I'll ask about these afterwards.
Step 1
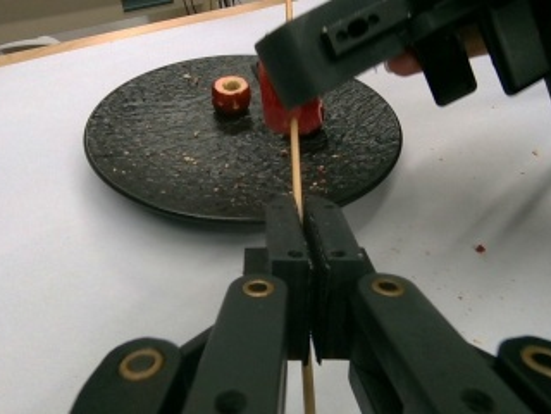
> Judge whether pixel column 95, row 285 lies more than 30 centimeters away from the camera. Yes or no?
No.
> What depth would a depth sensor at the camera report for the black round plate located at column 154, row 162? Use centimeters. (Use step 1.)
22.7
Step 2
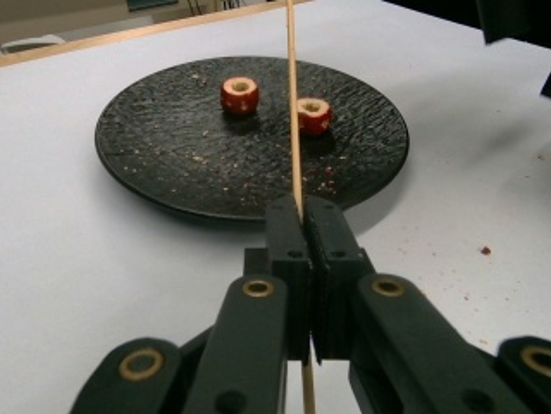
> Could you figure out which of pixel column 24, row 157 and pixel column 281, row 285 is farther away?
pixel column 24, row 157
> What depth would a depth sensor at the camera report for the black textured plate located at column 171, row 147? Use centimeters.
24.4
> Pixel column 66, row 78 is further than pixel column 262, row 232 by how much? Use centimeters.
12.5
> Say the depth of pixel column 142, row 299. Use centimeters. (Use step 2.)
17.3
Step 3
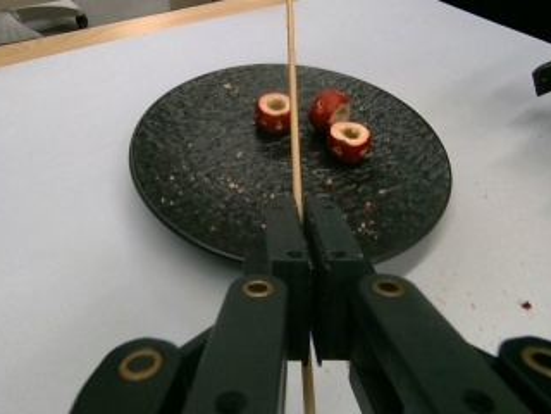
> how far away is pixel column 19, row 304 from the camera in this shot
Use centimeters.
17.9
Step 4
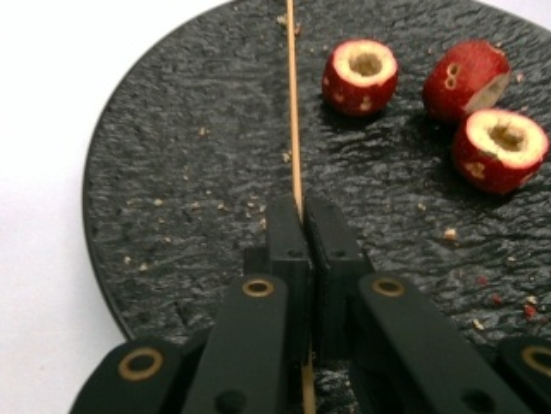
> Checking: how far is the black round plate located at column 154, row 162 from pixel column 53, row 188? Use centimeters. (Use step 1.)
6.4
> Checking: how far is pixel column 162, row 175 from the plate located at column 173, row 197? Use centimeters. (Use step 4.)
1.0
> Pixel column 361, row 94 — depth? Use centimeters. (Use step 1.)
29.0
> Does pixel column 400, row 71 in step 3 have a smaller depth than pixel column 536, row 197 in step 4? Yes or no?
No.
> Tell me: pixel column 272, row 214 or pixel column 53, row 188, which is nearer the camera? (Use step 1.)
pixel column 272, row 214
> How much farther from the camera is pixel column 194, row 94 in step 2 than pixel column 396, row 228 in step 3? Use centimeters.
8.7
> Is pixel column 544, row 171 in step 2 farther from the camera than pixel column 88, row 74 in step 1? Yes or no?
No.
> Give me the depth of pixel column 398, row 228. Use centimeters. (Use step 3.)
21.1
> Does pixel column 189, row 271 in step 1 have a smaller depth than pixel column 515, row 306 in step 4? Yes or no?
No.
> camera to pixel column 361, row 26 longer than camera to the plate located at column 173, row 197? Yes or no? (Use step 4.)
Yes.
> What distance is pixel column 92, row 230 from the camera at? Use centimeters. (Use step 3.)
21.4
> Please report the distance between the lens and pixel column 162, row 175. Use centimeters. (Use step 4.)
12.9
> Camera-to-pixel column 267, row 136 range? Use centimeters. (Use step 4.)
14.8
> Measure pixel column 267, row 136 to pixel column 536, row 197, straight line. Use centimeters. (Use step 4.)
10.1
